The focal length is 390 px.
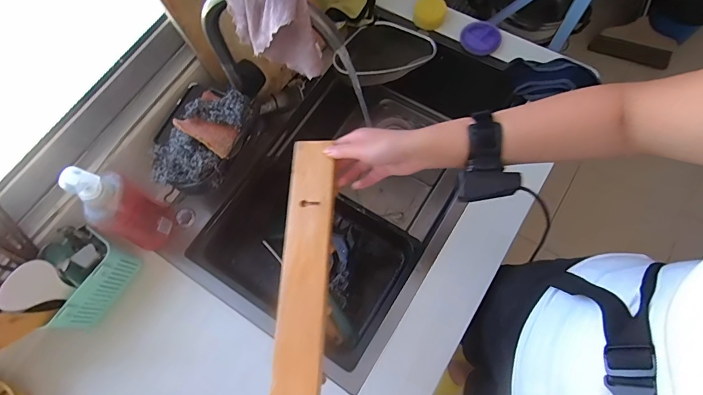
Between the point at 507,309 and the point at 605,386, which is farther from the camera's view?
the point at 507,309

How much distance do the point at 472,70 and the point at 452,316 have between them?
1.693 ft

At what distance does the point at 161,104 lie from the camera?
0.619 meters

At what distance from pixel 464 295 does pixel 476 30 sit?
0.533 metres

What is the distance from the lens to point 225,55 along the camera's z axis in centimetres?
57.1

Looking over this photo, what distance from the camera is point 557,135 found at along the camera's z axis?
406mm

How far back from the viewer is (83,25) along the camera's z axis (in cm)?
60.3

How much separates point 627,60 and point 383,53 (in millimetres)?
1362

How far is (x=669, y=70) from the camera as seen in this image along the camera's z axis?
1.639 meters

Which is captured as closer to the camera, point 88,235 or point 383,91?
point 88,235

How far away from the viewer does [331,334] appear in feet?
2.221

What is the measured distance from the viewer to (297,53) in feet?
1.654

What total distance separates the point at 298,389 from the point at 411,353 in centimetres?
22.0

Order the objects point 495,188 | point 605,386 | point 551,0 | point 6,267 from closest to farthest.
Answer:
point 605,386 < point 495,188 < point 6,267 < point 551,0

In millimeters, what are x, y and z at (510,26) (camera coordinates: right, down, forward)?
(437, -469, 1074)

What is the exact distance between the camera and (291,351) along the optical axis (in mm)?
435

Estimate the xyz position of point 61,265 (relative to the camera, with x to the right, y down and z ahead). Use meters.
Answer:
(-0.416, 0.097, 0.551)

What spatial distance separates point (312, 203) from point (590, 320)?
32.5cm

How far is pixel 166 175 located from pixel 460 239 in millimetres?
444

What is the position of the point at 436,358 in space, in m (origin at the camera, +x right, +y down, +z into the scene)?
(0.126, 0.238, 0.570)

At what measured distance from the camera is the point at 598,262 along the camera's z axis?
18.08 inches

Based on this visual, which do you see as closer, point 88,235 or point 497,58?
point 88,235

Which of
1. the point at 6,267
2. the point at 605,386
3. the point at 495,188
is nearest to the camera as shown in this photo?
the point at 605,386
